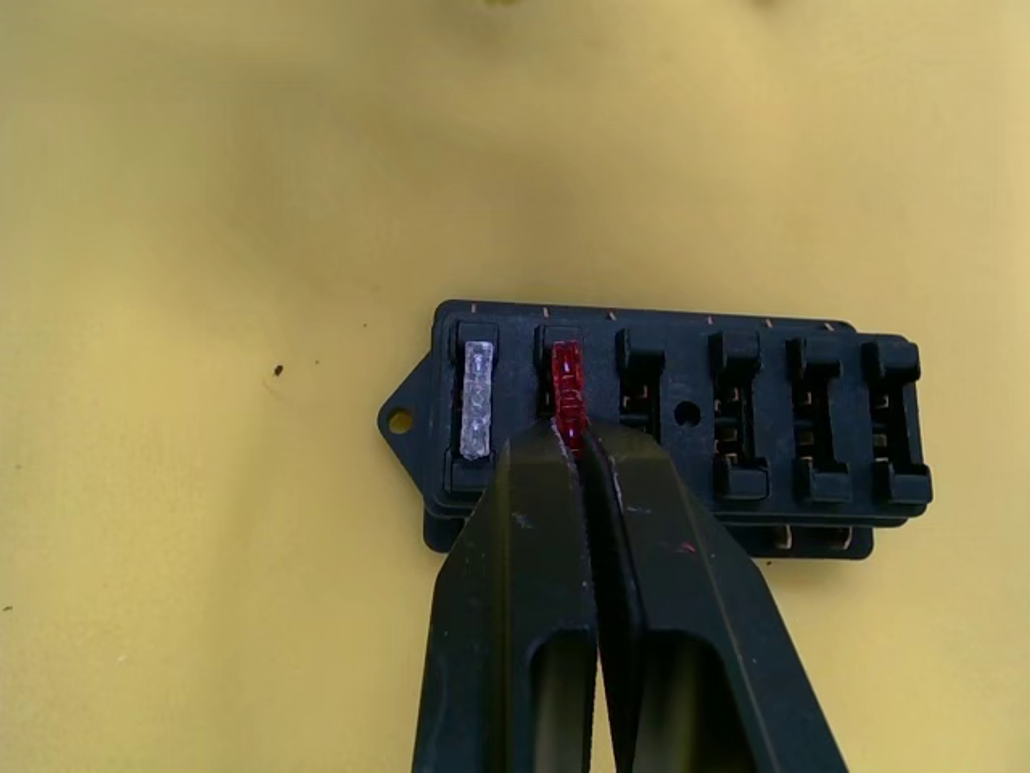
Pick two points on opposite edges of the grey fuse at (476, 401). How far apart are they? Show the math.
True span ≈ 2.1 cm
Opposite edges: (474, 459), (479, 342)
Apparent span = sqrt((479 - 474)^2 + (459 - 342)^2) = 117 px
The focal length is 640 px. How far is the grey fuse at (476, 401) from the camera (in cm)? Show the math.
Depth = focal length * true span / apparent span = 640 * 2.1 / 117 = 11.5 cm
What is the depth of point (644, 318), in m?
0.132
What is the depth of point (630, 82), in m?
0.150
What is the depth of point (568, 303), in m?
0.138
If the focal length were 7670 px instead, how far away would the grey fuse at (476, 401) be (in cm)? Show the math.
Depth = focal length * true span / apparent span = 7670 * 2.1 / 117 = 137.7 cm
